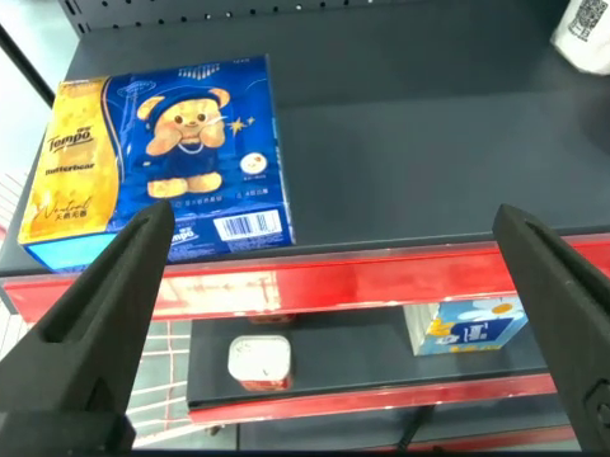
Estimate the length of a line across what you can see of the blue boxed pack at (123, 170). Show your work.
True size ≈ 15.8 cm
Endpoints: (34, 182), (277, 150)
Size in pixels = √((277 − 34)² + (182 − 150)²) = 245 px
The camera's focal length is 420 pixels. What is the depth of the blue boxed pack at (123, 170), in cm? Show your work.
Depth = focal length × true size ÷ size in pixels = 420 × 15.8 ÷ 245 = 27.1 cm
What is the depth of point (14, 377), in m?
0.068
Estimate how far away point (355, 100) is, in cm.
35.8
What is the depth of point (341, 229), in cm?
28.9
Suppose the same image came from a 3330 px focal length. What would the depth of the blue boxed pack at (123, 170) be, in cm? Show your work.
Depth = focal length × true size ÷ size in pixels = 3330 × 15.8 ÷ 245 = 214.8 cm
